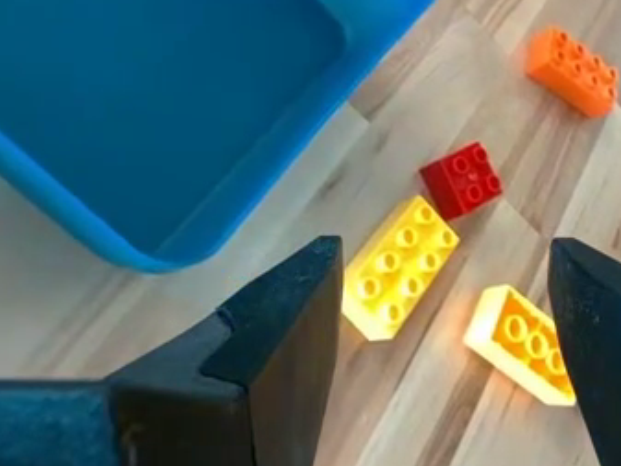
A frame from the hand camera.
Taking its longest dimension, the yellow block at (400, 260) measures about 6.6 centimeters.
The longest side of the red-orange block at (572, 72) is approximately 6.8 centimeters.
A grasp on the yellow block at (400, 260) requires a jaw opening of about 3.4 centimeters.
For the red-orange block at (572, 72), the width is 3.5 centimeters.
